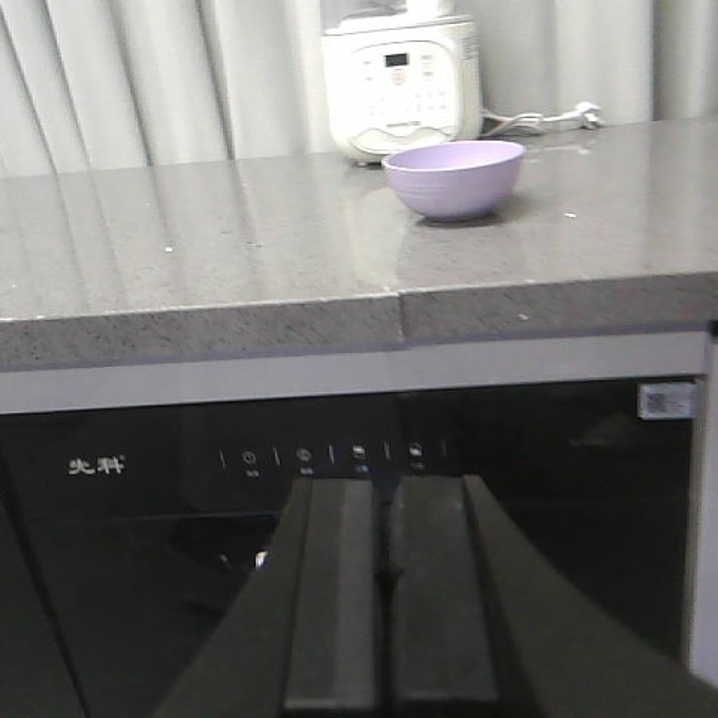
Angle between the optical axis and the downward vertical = 64 degrees
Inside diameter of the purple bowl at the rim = 0.123 metres
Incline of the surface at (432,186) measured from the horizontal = 72 degrees
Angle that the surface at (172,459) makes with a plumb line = 1 degree
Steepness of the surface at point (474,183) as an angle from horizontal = 73 degrees
